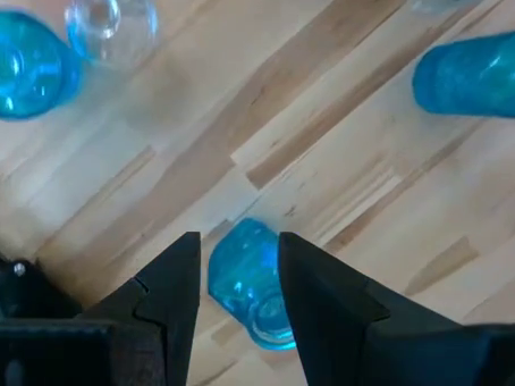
Seen in this image, does the blue vase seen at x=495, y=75 lie left or right of the gripper?
right
Does 400 mm of forward motion undershoot the blue vase, in terms of where the gripper's fingertips end up? Reply YES or NO.
NO
